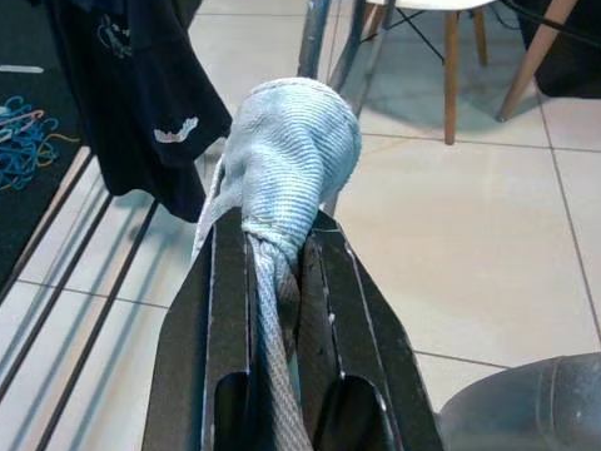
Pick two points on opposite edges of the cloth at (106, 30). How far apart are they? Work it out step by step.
Real size ≈ 17.6 cm
Endpoints: (58, 52), (169, 3)
Size in pixels = √((169 − 58)² + (52 − 3)²) = 121 px
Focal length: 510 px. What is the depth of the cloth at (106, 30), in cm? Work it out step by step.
Distance = focal length × real size ÷ size in pixels = 510 × 17.6 ÷ 121 = 74.2 cm
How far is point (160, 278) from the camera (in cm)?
106.7
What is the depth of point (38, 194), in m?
1.187
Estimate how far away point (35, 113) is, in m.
1.356
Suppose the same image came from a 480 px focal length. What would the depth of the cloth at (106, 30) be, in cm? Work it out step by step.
Distance = focal length × real size ÷ size in pixels = 480 × 17.6 ÷ 121 = 69.8 cm
